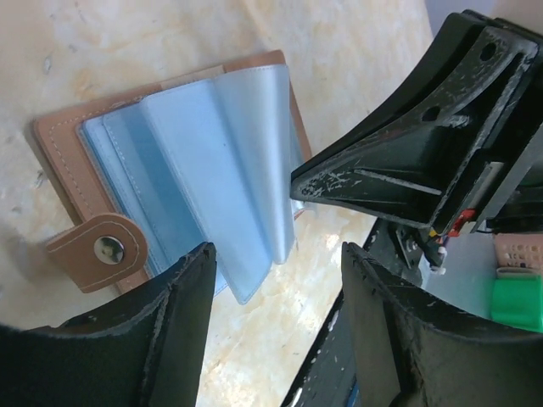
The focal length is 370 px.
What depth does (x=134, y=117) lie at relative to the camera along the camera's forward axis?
0.501ft

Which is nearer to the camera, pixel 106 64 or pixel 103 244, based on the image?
pixel 103 244

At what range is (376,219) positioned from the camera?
344 millimetres

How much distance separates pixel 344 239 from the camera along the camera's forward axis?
0.299 m

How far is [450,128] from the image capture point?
17.6 cm

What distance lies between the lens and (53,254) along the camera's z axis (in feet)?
0.432

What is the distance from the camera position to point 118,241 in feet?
0.418

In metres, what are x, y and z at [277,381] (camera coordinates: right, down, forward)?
(0.004, 0.111, 0.227)

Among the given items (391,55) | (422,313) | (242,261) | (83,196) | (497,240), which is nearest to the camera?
(422,313)

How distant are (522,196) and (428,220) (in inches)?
7.14

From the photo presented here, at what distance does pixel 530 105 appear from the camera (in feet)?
0.527

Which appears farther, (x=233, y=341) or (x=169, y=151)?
(x=233, y=341)

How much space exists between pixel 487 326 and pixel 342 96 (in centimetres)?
27.1

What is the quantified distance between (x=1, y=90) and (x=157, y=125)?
53 mm

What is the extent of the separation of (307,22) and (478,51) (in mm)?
153

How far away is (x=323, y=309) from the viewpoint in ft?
0.885

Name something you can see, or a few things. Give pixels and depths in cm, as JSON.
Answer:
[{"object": "card holder", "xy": [192, 153], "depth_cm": 15.6}]

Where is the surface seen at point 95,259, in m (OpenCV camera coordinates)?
(-0.062, 0.020, 0.129)
